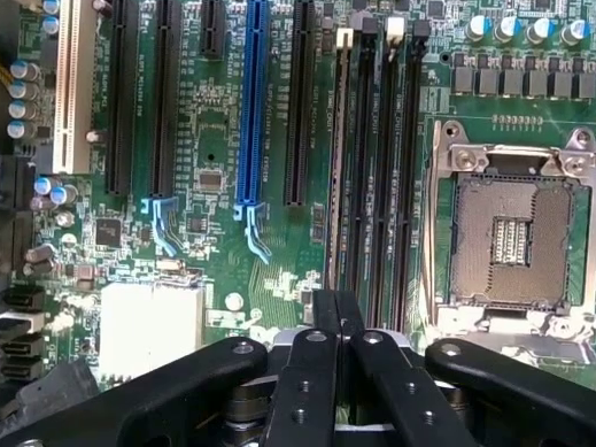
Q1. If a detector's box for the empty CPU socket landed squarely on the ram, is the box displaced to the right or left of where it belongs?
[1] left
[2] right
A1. 1

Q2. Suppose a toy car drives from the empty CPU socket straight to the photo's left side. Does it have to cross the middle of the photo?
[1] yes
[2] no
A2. 1

